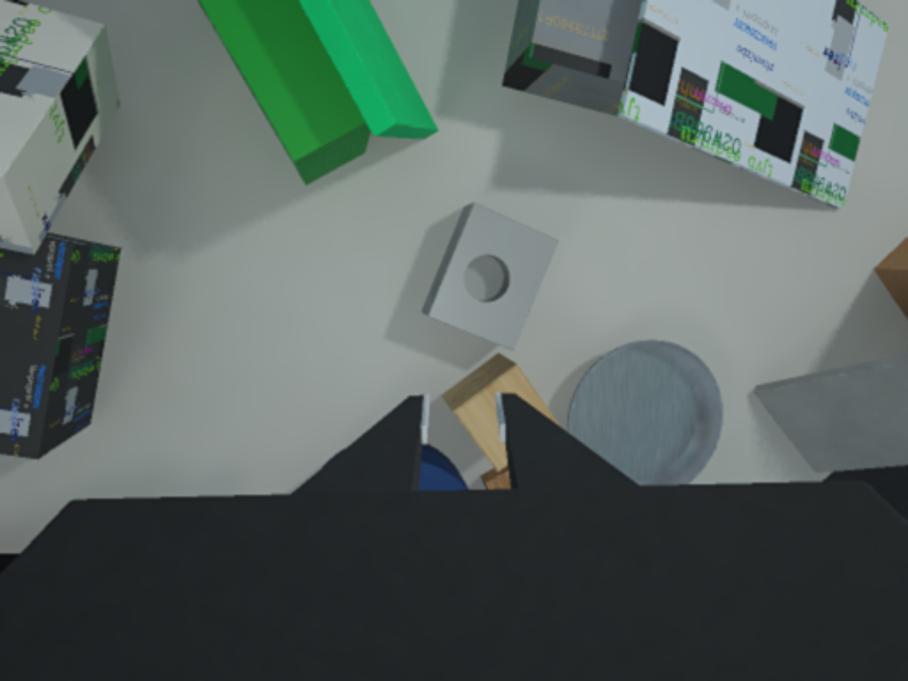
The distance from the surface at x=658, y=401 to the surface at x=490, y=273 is 151 mm.
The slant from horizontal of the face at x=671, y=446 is 0°.
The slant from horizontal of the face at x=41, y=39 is 40°.
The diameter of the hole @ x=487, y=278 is 28 mm.
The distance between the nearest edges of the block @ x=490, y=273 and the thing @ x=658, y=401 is 54 mm.
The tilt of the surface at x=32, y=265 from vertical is 90°.
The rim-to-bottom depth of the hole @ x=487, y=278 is 16 mm.
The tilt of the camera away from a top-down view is 13°.
